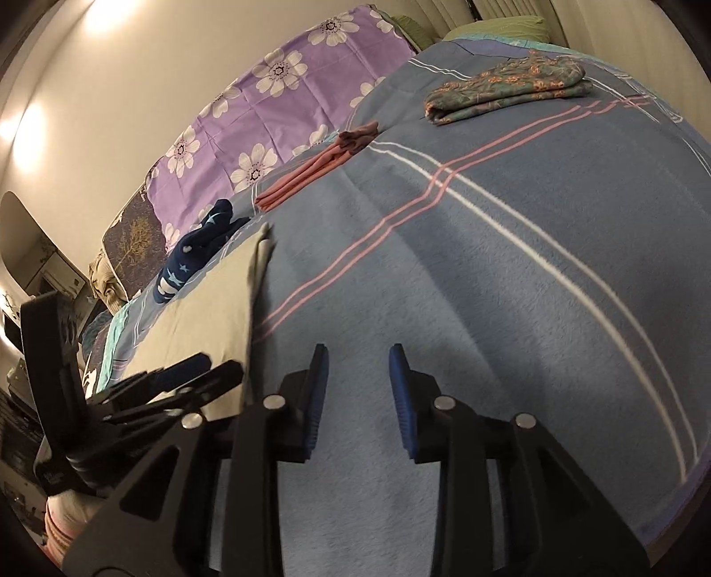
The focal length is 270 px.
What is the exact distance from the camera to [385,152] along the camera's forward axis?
28.4 cm

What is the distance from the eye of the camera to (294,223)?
0.322m

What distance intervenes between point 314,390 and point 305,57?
1292mm

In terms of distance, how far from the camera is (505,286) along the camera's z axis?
0.129 meters

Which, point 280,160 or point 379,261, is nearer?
point 379,261

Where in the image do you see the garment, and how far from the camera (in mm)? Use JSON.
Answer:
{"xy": [209, 306], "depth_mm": 327}

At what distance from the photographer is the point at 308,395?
0.085 m

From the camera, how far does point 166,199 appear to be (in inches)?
42.47

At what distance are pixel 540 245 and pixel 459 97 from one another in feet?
0.656

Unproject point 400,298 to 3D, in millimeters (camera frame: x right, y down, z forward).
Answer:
(27, 10, 167)

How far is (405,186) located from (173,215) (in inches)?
50.94

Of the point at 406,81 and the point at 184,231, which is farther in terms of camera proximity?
the point at 184,231

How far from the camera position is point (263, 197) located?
0.445 meters

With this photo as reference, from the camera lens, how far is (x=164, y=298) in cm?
66.1

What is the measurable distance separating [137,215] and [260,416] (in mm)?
1610

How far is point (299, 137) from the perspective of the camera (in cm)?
96.8

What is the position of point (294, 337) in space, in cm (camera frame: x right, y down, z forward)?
(-4.7, 4.3, 20.1)

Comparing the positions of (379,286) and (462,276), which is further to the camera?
(379,286)
